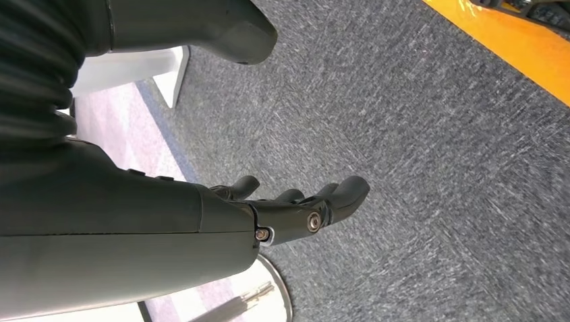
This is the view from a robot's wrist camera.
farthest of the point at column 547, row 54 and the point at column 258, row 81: point at column 258, row 81
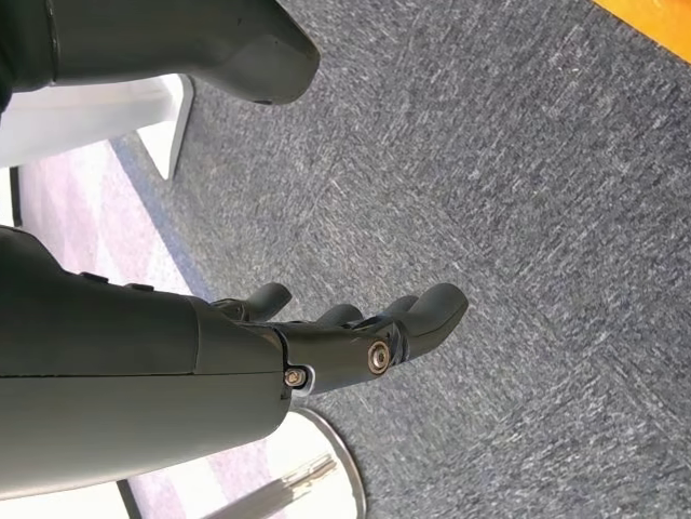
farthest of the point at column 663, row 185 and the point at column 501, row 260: point at column 501, row 260
